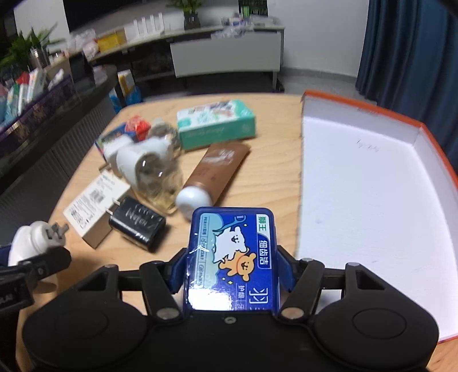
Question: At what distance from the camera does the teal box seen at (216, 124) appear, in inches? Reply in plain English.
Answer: The range from the camera to the teal box seen at (216, 124) is 10.3 inches.

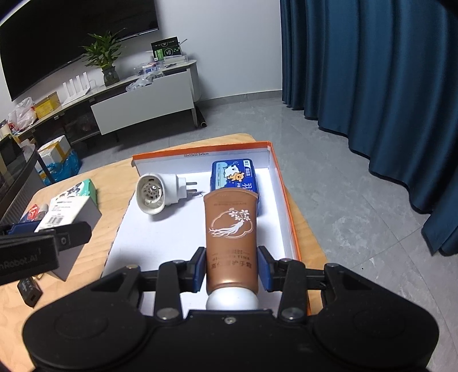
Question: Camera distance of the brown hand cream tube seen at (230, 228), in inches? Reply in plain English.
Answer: The brown hand cream tube seen at (230, 228) is at a depth of 5.7 inches.

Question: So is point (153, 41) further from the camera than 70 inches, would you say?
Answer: No

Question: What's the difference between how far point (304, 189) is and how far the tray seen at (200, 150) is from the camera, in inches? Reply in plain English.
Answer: The additional distance from the camera to point (304, 189), beyond the tray seen at (200, 150), is 21.5 inches.

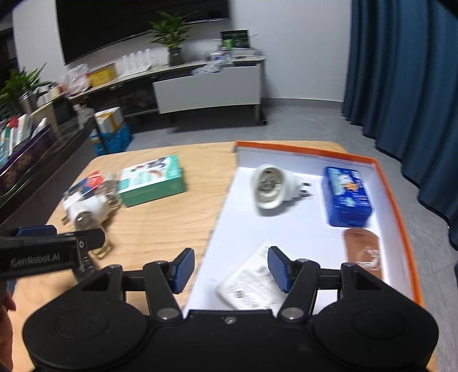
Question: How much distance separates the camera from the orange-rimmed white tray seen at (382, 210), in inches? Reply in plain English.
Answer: The depth at the orange-rimmed white tray seen at (382, 210) is 9.5 inches.

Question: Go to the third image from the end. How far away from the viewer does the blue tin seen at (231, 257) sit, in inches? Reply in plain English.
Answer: The image puts the blue tin seen at (231, 257) at a depth of 4.7 inches.

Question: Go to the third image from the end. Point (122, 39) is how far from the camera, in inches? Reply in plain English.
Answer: Along the camera's viewing axis, point (122, 39) is 41.4 inches out.

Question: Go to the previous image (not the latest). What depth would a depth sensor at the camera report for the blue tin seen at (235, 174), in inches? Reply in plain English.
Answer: The blue tin seen at (235, 174) is at a depth of 11.2 inches.

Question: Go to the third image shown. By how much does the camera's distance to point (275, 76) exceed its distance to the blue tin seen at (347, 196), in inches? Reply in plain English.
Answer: Relative to the blue tin seen at (347, 196), point (275, 76) is further back by 46.9 inches.

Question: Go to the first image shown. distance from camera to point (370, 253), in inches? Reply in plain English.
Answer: Point (370, 253) is at a depth of 6.6 inches.

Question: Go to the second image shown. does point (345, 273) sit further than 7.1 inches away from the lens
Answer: No

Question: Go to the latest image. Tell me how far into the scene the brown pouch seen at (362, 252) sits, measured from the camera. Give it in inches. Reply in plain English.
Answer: The distance between the lens and the brown pouch seen at (362, 252) is 7.8 inches.

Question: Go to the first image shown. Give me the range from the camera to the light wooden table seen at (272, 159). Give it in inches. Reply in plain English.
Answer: The distance from the camera to the light wooden table seen at (272, 159) comes out to 10.2 inches.

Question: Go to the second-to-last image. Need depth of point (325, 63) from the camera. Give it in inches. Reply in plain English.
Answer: The z-distance from the camera to point (325, 63) is 38.3 inches.

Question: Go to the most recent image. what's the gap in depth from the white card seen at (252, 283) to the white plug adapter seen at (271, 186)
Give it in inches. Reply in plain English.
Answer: The front-to-back separation from the white card seen at (252, 283) back to the white plug adapter seen at (271, 186) is 3.5 inches.

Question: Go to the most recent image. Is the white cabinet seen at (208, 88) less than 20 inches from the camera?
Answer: No

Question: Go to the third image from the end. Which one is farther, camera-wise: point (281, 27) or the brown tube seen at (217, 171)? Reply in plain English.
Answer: Given point (281, 27) and the brown tube seen at (217, 171), the farther one from the lens is point (281, 27).

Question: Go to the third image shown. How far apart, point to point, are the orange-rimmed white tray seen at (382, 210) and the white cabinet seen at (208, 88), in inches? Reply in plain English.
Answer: The Euclidean distance from the orange-rimmed white tray seen at (382, 210) to the white cabinet seen at (208, 88) measures 44.4 inches.

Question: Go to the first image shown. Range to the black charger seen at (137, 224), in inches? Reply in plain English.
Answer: Measured from the camera, the black charger seen at (137, 224) is 7.0 inches away.

